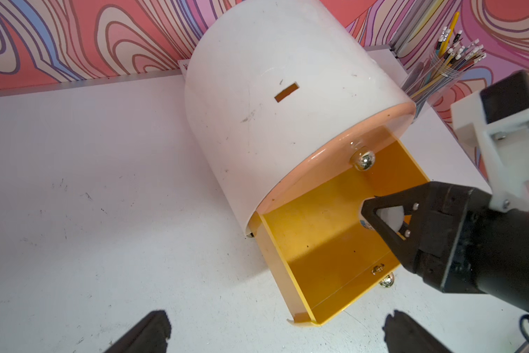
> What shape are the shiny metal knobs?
Round, like small balls
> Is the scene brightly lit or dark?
Brightly lit
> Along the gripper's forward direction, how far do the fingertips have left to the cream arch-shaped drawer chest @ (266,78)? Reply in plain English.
About 16.5 centimetres along the axis.
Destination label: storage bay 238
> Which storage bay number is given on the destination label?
The label gives storage bay 238.
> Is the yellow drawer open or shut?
The yellow drawer is open.
